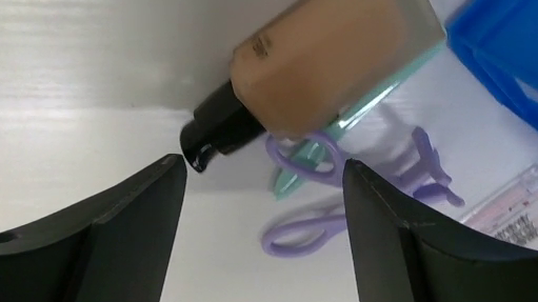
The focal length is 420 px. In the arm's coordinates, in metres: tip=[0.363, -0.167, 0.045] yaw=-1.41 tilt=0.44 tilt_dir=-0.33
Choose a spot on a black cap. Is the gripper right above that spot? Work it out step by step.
Black cap: pixel (222, 126)
Spot straight below the gripper: (248, 124)
Offset right in the picture ≈ -0.012 m
Offset up in the picture ≈ 0.013 m
Picture right, in the arm's axes = (cos(yaw), sin(yaw)) = (cos(-1.41), sin(-1.41)) = (0.160, -0.987)
Picture up, in the arm's axes = (-sin(yaw), cos(yaw)) = (0.987, 0.160)
Move = offset right × picture right + offset up × picture up = -0.012 × (0.160, -0.987) + 0.013 × (0.987, 0.160) = (0.011, 0.014) m
Target = tip + move = (0.363, -0.167) + (0.011, 0.014) = (0.374, -0.153) m
Length of the move = √(0.011² + 0.014²) = 0.018 m
Lined up (within 0.02 m)? 0.018 < 0.02, so yes
